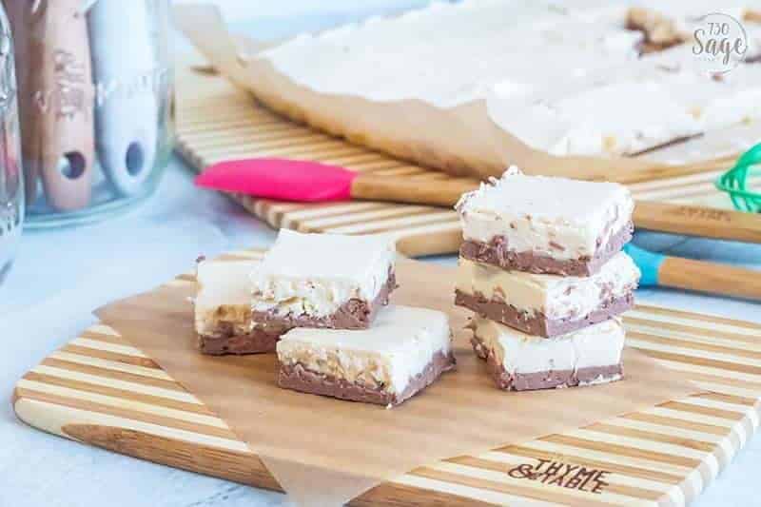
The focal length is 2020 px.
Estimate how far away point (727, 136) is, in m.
0.817
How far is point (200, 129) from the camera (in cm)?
87.6
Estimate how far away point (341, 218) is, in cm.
76.1
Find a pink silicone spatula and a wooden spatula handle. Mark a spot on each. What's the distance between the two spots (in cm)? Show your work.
Pink silicone spatula: at (324, 183), depth ≈ 77.4 cm
Wooden spatula handle: at (411, 189), depth ≈ 76.7 cm
Difference in the image plane ≈ 3.3 cm
Depth difference = 77.4 - 76.7 = 0.7 cm
Distance = √(difference in the image plane² + depth difference²) = √(3.3² + 0.7²) = 3.4 cm
